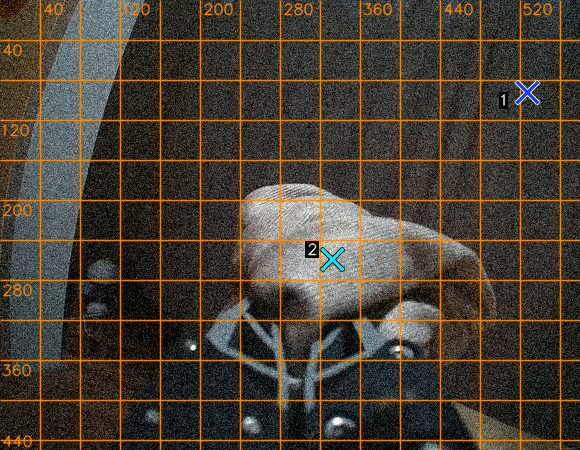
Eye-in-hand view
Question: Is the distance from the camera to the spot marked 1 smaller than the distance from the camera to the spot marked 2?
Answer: No.

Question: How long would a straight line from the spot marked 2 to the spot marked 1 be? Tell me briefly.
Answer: ~110.1 centimeters

